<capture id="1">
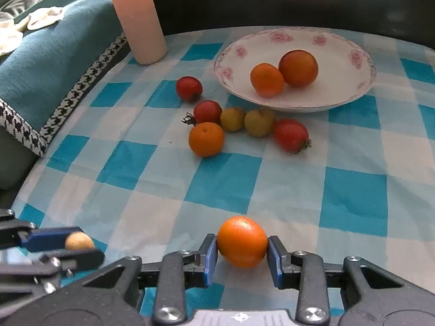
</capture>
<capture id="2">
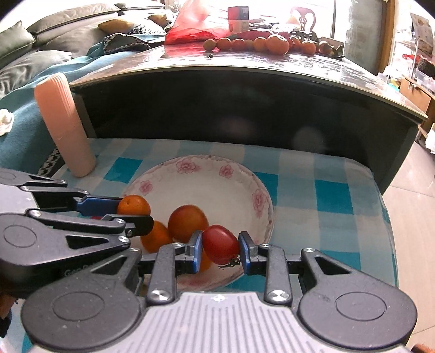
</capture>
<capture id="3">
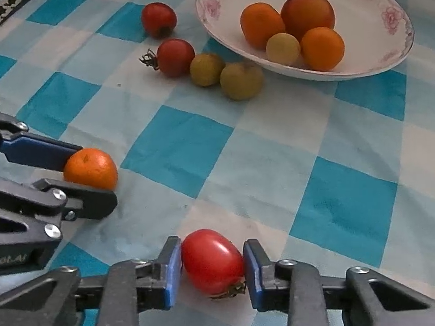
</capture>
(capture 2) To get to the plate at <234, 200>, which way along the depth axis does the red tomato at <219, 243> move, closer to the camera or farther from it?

farther

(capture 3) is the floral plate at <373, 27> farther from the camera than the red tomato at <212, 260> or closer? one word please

farther

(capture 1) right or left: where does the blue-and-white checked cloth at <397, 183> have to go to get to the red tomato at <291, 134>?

left

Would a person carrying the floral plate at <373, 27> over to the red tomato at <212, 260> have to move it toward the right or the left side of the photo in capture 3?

left

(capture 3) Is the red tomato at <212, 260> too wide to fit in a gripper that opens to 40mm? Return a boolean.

false

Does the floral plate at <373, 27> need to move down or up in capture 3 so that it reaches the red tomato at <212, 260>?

down

